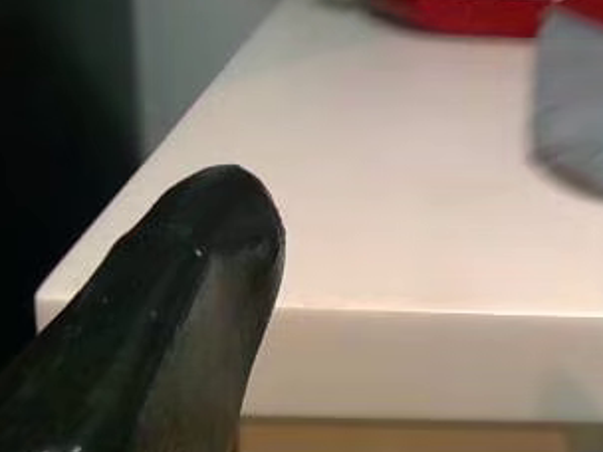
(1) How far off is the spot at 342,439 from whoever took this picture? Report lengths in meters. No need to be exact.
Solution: 0.24 meters.
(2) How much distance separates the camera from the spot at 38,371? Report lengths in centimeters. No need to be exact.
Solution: 7 centimeters.
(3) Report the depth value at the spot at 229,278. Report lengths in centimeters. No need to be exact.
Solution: 9 centimeters.
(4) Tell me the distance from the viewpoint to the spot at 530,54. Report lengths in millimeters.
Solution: 469 millimeters.
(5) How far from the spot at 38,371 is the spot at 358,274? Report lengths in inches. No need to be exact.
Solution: 7 inches.
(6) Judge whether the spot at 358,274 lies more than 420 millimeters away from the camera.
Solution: No.
